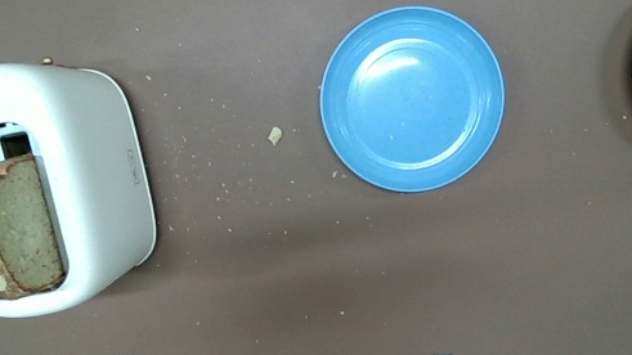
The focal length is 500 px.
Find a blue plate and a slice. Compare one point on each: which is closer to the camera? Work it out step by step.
Blue plate: pixel (413, 85), depth ≈ 55.1 cm
Slice: pixel (13, 242), depth ≈ 37.9 cm
Depths: 37.9 < 55.1
Answer: slice
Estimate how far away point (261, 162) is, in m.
0.575
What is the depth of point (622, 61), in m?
0.550
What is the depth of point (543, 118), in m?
0.561
